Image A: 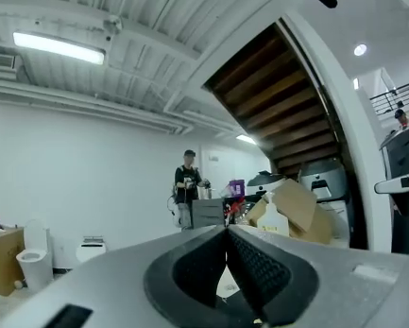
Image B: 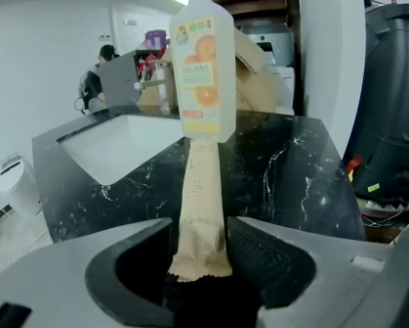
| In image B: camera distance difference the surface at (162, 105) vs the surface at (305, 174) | 1.1ft |
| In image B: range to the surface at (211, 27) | 0.5ft |
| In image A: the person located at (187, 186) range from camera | 6.6ft |
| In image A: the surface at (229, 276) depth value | 1.7ft |
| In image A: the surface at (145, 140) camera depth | 9.0ft |
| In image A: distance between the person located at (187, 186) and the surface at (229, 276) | 5.0ft |
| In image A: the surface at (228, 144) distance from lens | 13.5ft |
